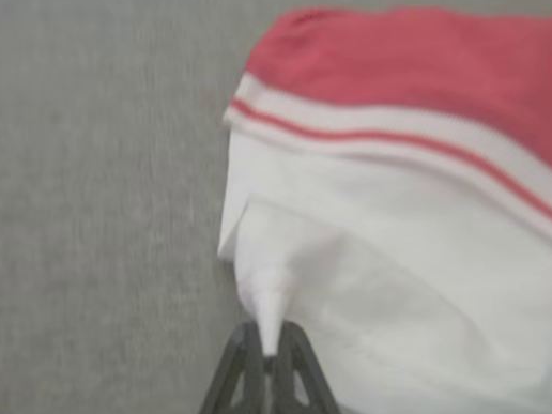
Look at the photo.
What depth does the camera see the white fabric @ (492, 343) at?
0.116 m
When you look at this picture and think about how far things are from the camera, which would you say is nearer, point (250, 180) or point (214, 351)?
Point (214, 351)
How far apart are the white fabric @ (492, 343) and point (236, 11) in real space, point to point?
0.172 m
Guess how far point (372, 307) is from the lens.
0.116 m
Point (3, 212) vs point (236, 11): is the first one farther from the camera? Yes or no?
No
